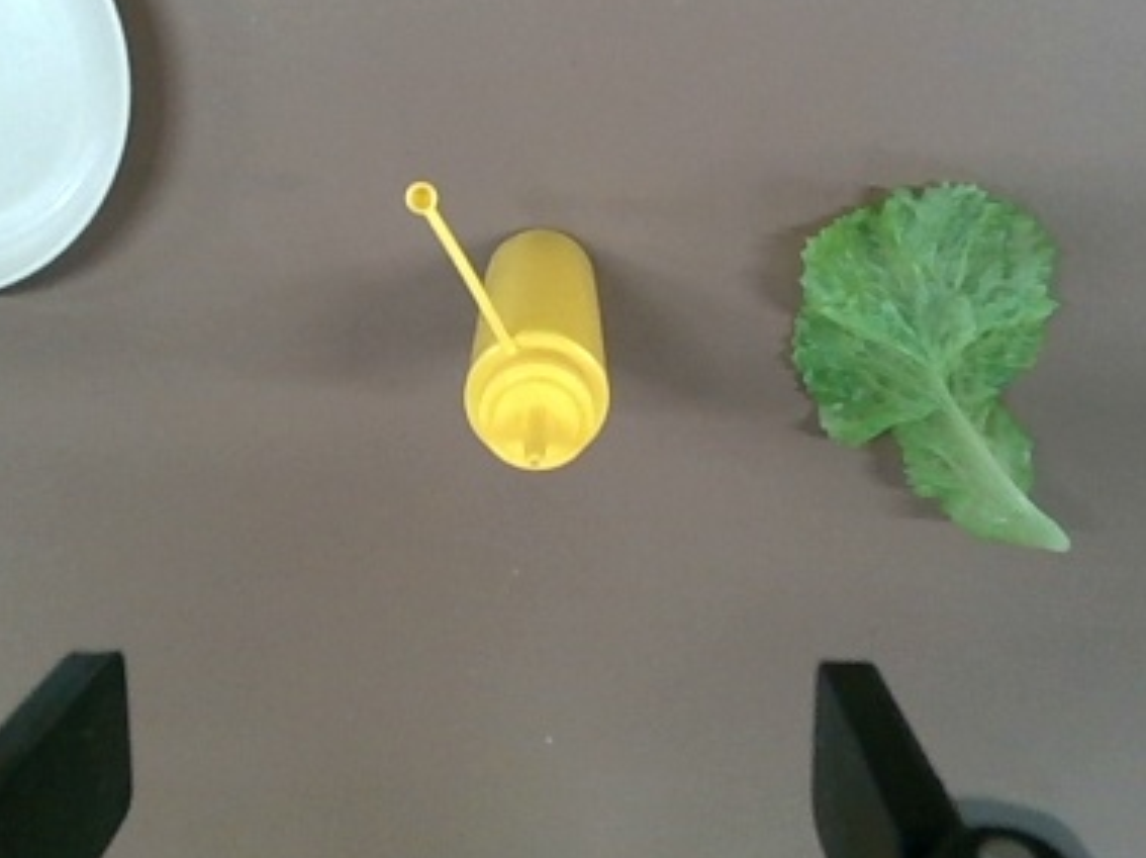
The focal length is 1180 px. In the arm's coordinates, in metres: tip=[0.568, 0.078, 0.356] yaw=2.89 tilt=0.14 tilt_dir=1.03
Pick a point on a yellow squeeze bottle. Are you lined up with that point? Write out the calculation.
Yellow squeeze bottle: at (535, 383)
Where the gripper would land: (557, 195)
Error right in the image ≈ -0.003 m
Error up in the image ≈ -0.032 m
Image right, in the arm's axes = (cos(yaw), sin(yaw)) = (cos(2.89), sin(2.89)) = (-0.969, 0.249)
Image up, in the arm's axes = (-sin(yaw), cos(yaw)) = (-0.249, -0.969)
Move = error right * image right + error up * image up = -0.003 * (-0.969, 0.249) + (-0.032) * (-0.249, -0.969) = (0.011, 0.030) m
Goal = tip + move = (0.568, 0.078) + (0.011, 0.030) = (0.579, 0.108) m
Distance to move = sqrt(0.011^2 + 0.030^2) = 0.032 m
Lined up (within 0.02 m)? 0.032 >= 0.02, so no
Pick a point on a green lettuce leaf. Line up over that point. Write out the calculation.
Green lettuce leaf: at (926, 286)
Where the gripper would land: (557, 195)
Error right in the image ≈ 0.156 m
Error up in the image ≈ -0.037 m
Image right, in the arm's axes = (cos(yaw), sin(yaw)) = (cos(2.89), sin(2.89)) = (-0.969, 0.249)
Image up, in the arm's axes = (-sin(yaw), cos(yaw)) = (-0.249, -0.969)
Move = error right * image right + error up * image up = 0.156 * (-0.969, 0.249) + (-0.037) * (-0.249, -0.969) = (-0.142, 0.075) m
Goal = tip + move = (0.568, 0.078) + (-0.142, 0.075) = (0.426, 0.153) m
Distance to move = sqrt((-0.142)^2 + 0.075^2) = 0.161 m
Lined up before the move (within 0.02 m)? 0.161 >= 0.02, so no
